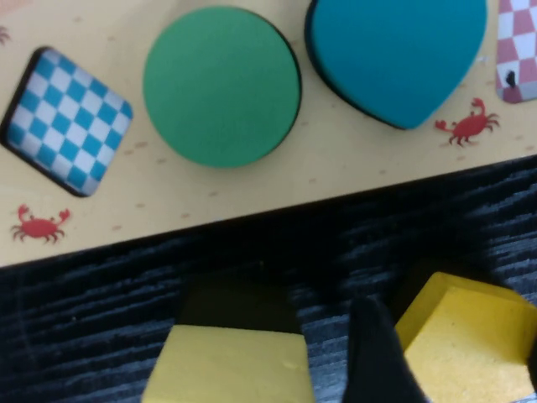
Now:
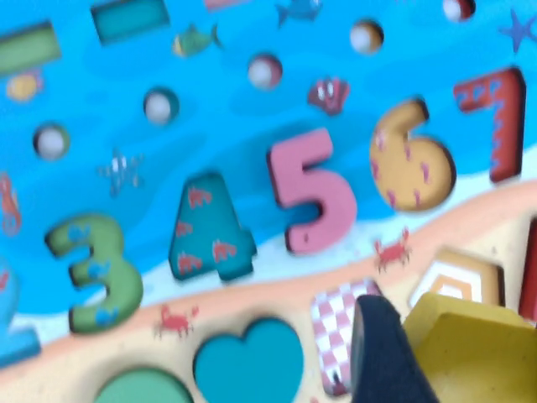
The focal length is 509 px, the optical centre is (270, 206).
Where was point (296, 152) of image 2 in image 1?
out of view
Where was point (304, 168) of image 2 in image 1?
out of view
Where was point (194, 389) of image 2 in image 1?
[309, 62]
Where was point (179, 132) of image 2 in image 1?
out of view
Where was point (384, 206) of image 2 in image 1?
out of view
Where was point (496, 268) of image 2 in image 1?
out of view
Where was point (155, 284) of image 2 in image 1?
out of view
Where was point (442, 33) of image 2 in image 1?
out of view
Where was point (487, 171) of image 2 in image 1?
out of view
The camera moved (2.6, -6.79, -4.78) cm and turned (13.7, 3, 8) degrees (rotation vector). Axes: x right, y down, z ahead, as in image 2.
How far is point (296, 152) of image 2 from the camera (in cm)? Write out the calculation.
In image 1: out of view, so can't triangulate
Estimated depth ~ 18.3 cm
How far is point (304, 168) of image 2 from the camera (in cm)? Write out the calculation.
In image 1: out of view, so can't triangulate
Estimated depth ~ 18.7 cm
